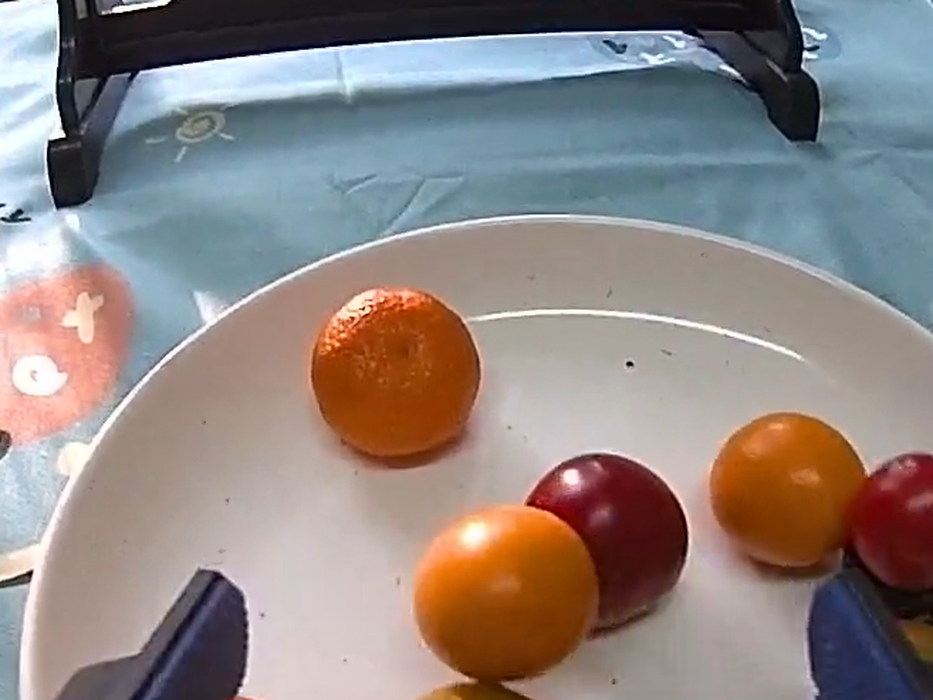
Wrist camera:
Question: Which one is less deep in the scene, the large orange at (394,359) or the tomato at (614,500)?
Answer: tomato

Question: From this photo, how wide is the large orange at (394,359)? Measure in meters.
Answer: 0.044

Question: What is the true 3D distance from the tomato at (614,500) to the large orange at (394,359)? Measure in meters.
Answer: 0.069

